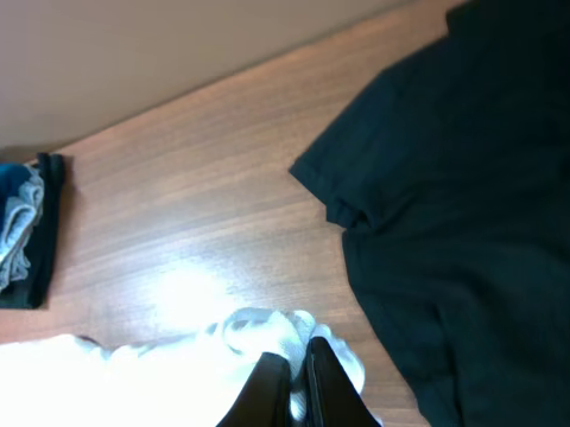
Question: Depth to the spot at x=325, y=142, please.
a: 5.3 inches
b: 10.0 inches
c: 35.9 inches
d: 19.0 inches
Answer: d

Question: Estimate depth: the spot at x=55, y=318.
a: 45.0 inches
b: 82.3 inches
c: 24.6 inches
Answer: c

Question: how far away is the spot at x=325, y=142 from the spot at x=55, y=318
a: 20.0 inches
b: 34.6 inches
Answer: a

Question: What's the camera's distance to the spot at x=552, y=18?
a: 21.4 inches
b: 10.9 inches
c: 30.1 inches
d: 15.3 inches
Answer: d

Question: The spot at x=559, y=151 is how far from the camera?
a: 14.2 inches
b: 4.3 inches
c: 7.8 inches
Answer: a

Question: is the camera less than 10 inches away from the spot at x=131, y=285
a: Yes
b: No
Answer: b

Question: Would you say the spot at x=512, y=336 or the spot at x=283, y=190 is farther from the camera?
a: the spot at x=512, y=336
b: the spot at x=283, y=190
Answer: b

